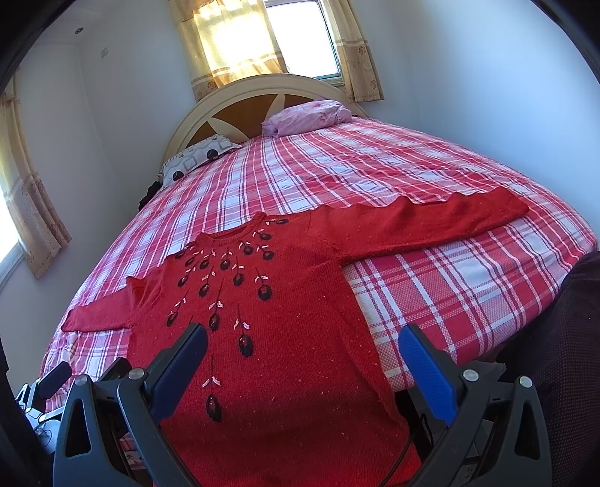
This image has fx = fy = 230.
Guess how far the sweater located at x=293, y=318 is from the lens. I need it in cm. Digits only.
26.9

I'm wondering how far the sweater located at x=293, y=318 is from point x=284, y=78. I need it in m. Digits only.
1.939

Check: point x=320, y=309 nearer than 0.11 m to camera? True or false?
False.

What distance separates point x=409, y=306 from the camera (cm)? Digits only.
24.6

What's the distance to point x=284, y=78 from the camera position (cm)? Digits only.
145.2

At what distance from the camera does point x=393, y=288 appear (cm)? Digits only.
26.8

